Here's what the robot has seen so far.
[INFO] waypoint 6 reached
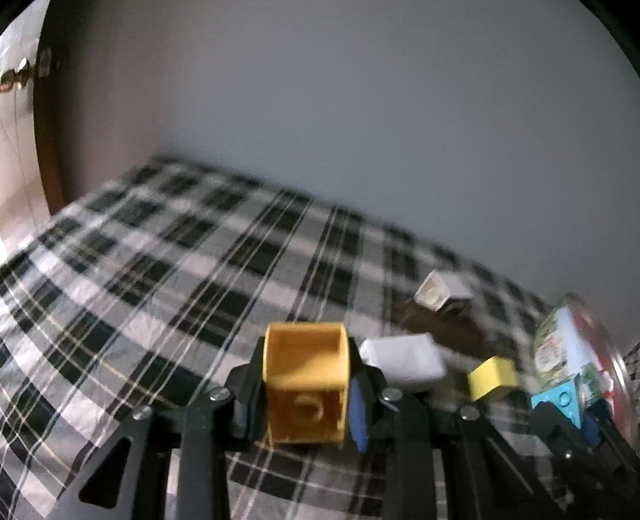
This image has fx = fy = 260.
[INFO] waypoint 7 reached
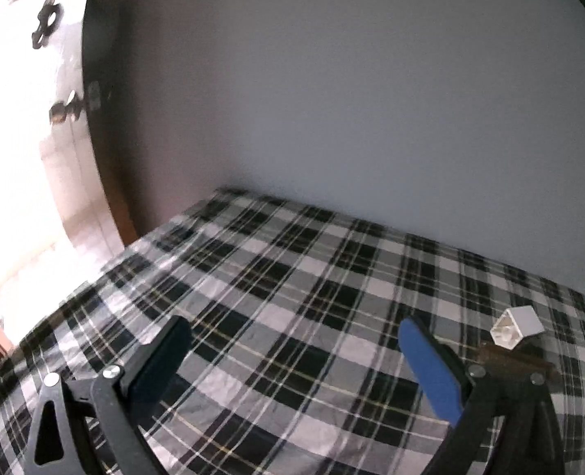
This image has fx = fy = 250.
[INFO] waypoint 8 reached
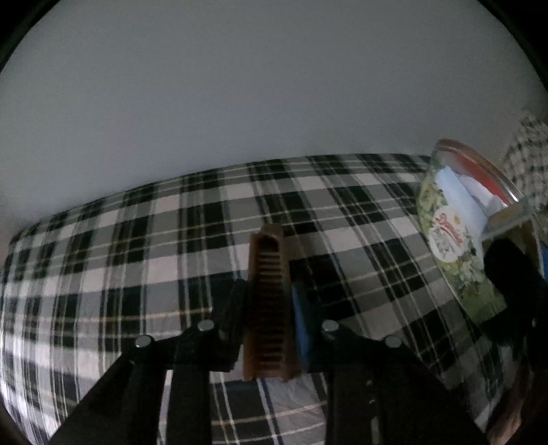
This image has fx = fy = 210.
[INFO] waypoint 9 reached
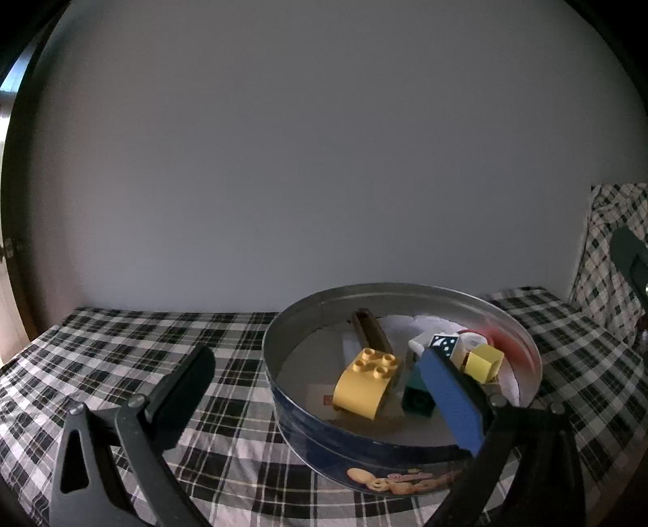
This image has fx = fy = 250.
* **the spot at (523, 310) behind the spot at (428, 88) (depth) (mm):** 56
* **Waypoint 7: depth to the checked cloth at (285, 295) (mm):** 208
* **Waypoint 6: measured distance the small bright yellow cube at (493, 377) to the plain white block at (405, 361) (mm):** 82
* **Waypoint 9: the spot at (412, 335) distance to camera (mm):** 308
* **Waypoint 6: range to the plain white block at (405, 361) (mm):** 141
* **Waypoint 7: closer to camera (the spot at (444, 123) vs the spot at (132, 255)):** spot at (444, 123)
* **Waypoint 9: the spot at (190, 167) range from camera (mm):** 335
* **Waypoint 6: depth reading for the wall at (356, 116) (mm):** 270
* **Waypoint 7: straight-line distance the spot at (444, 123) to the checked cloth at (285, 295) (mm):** 238
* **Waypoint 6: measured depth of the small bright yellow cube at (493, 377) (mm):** 146
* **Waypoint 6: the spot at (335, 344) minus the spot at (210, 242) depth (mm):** -98
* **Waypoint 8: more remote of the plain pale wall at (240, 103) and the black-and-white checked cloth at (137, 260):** plain pale wall
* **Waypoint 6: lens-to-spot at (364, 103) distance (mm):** 259
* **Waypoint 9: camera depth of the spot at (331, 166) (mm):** 338
